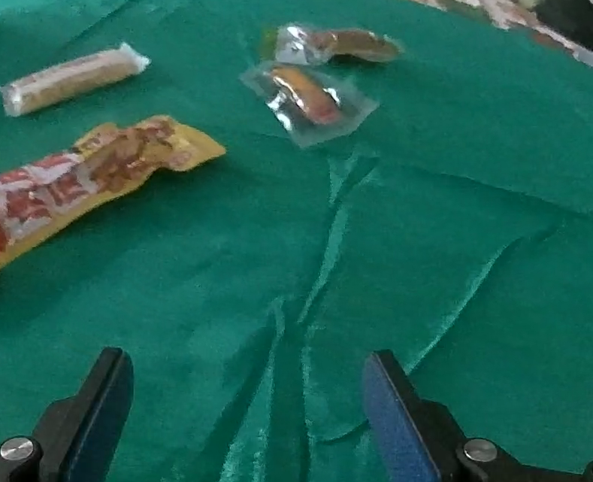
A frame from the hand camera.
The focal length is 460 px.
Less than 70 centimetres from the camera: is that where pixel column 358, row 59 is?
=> yes
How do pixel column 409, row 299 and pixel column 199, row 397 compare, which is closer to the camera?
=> pixel column 199, row 397
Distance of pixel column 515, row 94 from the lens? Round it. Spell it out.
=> forty centimetres
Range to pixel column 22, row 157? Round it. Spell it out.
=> twenty-three centimetres
